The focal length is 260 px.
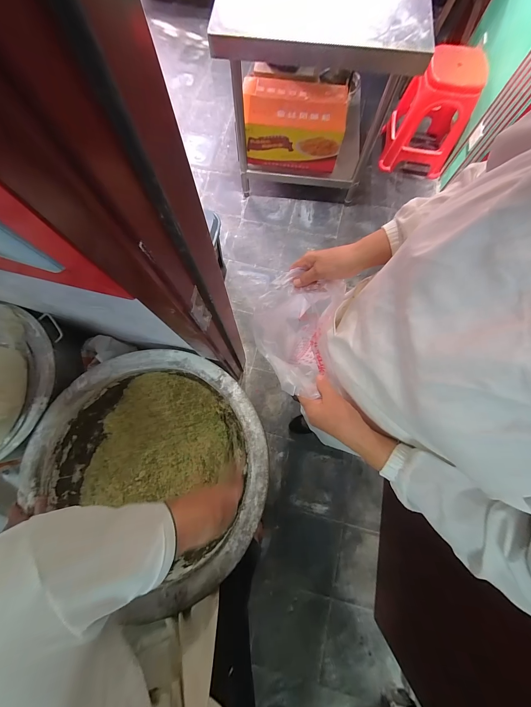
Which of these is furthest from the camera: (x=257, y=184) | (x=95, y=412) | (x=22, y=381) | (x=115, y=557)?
(x=257, y=184)

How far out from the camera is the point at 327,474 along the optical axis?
135.6 cm

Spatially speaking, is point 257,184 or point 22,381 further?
point 257,184

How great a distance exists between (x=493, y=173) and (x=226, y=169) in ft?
6.27

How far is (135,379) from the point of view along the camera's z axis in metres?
0.88

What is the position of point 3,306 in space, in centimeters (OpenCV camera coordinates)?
(-77.8, -14.5, 76.5)

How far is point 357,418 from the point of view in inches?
15.96

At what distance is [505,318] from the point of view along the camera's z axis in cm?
18.7

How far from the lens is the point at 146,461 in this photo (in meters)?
0.93

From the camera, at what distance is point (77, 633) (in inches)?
12.06

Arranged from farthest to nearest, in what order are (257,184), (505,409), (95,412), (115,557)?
(257,184) > (95,412) > (115,557) > (505,409)

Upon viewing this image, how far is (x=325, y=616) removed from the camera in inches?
47.94

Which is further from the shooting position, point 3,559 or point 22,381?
point 22,381

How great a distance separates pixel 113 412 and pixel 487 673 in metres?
1.41

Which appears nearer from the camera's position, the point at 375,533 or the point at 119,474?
the point at 119,474

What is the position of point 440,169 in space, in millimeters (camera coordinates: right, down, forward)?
(1123, -1189, 1635)

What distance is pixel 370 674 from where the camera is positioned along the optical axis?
1200 mm

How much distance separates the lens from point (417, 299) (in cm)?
24.7

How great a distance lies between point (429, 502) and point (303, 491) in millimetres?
1088

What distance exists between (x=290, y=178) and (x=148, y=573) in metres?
1.81

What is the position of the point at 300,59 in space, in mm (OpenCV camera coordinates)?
(131, -1089, 912)

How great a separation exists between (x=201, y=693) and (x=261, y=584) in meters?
0.81

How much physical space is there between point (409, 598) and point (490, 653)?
0.803 feet
